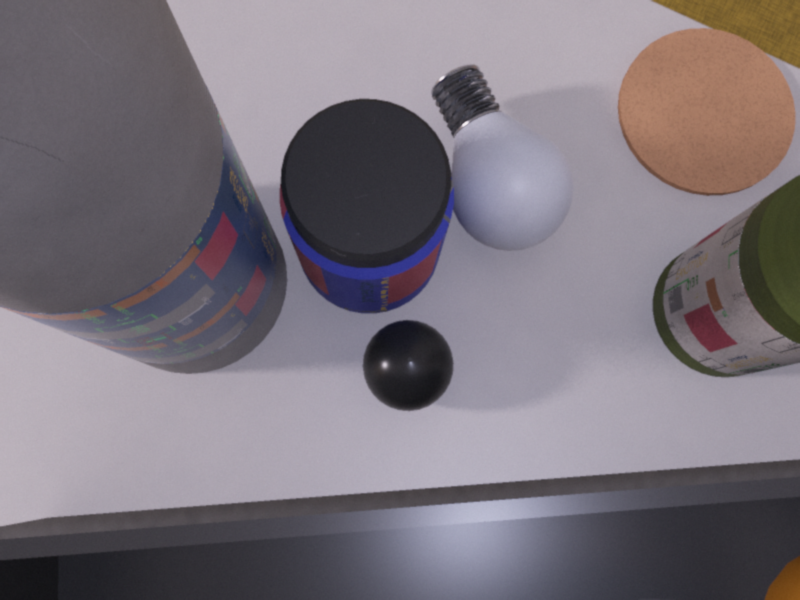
**Question:** Please compare the bulb seen at (x=500, y=167) and the jar seen at (x=367, y=203) and say which is nearer to the camera.
**Answer:** the jar

**Question:** Tell me how far into the scene the coaster seen at (x=706, y=111) sits, measured from the camera. Give it in m. Roughly is fine.
**Answer:** 0.39 m

**Question:** Can you tell me whether the surface at (x=235, y=202) or the ball seen at (x=408, y=365) is closer to the camera?
**Answer:** the surface at (x=235, y=202)

**Question:** Less than 0.2 m between the lens and the surface at (x=358, y=296)?
**Answer:** no

**Question:** Relative to the camera, is the surface at (x=709, y=330) farther off than the surface at (x=553, y=500)?
**Answer:** yes

**Question:** depth from camera for the surface at (x=469, y=212)
Give it in m. Roughly is fine.
**Answer:** 0.34 m

**Question:** Is the surface at (x=238, y=176) less than 0.5 m away from where the picture was taken?
**Answer:** yes

**Question:** How far is the surface at (x=608, y=286) from me, looking through this camera, in m? Roughly is fine.
**Answer:** 0.37 m

